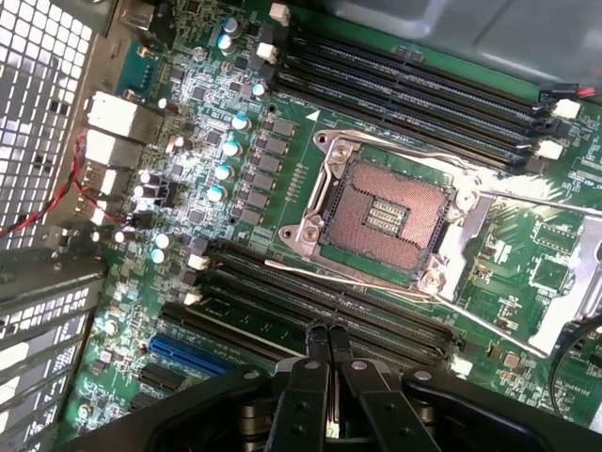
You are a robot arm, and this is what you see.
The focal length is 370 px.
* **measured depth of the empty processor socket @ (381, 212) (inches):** 7.9
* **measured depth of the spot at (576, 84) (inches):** 6.9
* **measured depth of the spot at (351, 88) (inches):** 7.7
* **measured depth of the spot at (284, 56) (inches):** 7.6
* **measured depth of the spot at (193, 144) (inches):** 8.3
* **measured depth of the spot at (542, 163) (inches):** 6.8
